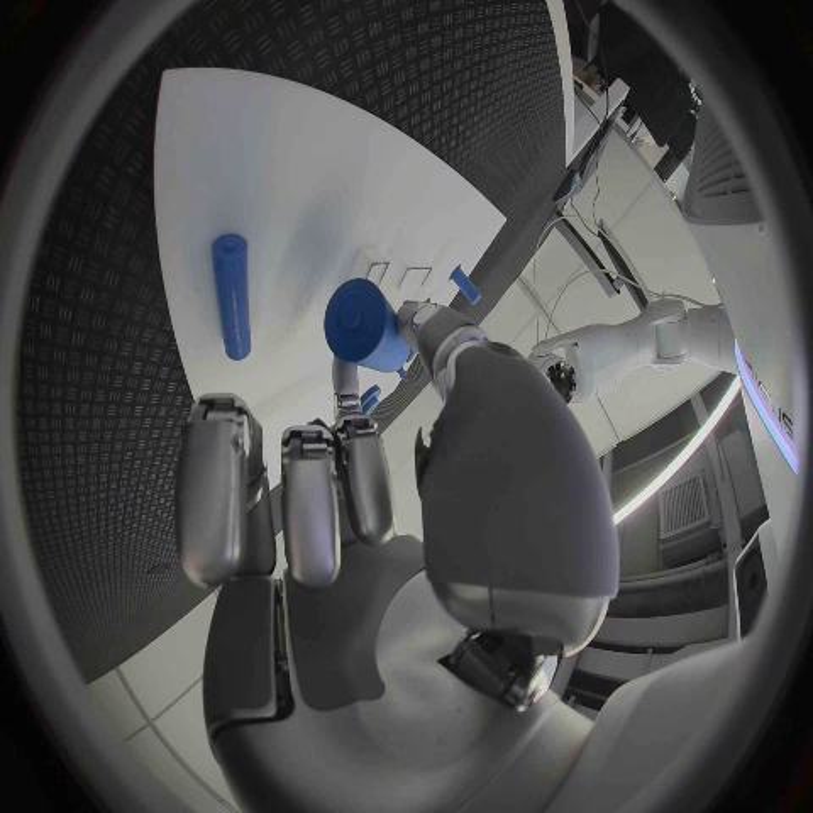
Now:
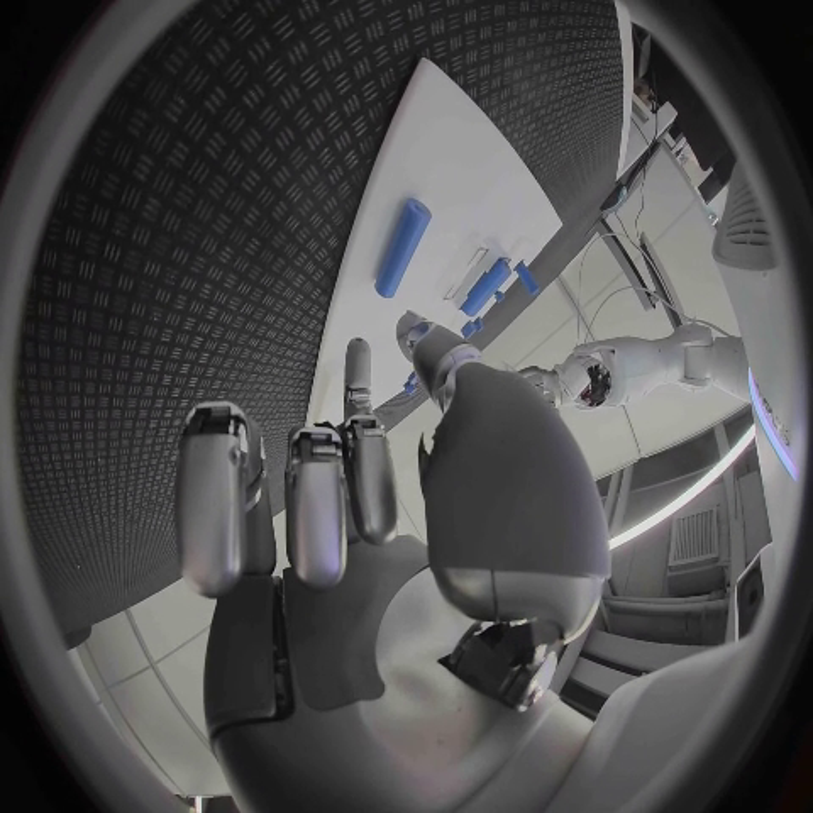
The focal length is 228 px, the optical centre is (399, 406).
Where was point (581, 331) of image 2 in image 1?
[542, 327]
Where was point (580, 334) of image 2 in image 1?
[540, 331]
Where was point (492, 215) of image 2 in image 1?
[391, 222]
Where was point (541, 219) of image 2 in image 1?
[473, 215]
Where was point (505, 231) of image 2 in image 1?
[421, 236]
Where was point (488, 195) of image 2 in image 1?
[374, 198]
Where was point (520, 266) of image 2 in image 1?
[457, 274]
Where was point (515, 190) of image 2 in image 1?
[419, 184]
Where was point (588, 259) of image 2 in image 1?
[543, 252]
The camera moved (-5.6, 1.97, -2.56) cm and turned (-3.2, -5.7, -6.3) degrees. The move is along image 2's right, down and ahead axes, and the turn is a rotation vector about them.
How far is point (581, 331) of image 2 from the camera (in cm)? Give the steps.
Same point in image 1: (542, 327)
Lens distortion: too large to triangulate
Depth by eye ≈ 112.8 cm
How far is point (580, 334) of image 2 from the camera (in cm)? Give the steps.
Same point in image 1: (540, 331)
Lens distortion: too large to triangulate
Depth by eye ≈ 114.0 cm
